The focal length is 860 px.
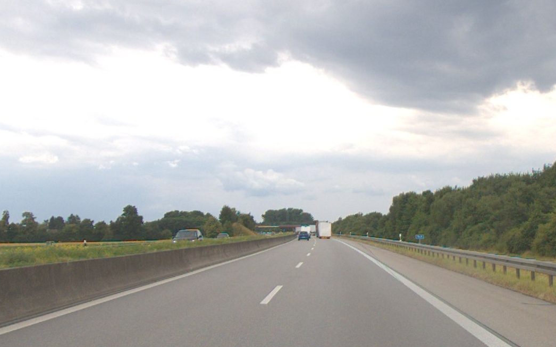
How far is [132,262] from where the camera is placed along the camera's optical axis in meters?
24.4

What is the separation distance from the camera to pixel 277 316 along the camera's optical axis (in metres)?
15.6

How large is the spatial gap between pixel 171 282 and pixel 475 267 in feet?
43.9

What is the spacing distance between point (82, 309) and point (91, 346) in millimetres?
5600

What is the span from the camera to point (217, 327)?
1386 centimetres

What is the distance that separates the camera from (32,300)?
1603 cm

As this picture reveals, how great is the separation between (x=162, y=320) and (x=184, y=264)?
1746 cm

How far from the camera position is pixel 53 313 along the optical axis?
641 inches

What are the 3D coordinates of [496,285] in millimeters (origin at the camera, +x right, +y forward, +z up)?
(6366, 24510, -3098)

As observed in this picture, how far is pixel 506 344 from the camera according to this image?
11.5 metres

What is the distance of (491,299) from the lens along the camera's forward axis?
18998 mm

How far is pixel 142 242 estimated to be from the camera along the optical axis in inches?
1256

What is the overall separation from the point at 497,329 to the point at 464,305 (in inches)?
172

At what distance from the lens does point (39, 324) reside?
14474mm

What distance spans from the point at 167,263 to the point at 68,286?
10.8 meters

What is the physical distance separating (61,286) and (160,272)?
962 centimetres

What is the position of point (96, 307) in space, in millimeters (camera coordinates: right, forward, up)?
(-3727, 17932, -2640)

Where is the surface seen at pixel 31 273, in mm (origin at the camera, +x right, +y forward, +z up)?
(-4580, 16339, -1794)
